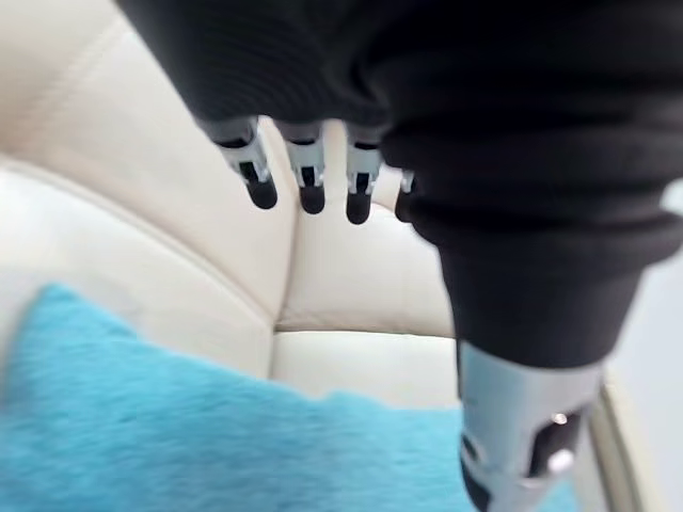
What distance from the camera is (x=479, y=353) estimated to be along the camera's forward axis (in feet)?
0.208

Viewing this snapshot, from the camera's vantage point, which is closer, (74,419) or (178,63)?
(178,63)

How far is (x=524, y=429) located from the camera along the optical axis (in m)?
0.065

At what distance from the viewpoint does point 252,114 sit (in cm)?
8.5

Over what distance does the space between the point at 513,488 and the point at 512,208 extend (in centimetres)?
6.5

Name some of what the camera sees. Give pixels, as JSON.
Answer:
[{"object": "cushion", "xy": [161, 428]}]

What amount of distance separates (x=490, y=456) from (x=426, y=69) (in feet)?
0.256

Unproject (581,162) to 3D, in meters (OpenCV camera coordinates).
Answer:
(0.032, -0.014, 0.045)

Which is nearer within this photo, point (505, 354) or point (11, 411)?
point (505, 354)

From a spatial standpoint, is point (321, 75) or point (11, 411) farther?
point (11, 411)

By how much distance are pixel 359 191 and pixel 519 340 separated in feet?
0.426

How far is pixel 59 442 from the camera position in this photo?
0.389ft

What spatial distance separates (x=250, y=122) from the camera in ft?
0.344

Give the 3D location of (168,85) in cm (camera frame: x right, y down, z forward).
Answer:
(-12.2, -12.1, 21.6)

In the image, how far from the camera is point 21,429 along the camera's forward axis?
11.4 cm

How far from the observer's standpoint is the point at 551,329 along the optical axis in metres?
0.055

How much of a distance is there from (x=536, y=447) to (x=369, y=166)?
12.6 cm

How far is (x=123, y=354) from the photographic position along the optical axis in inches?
5.50
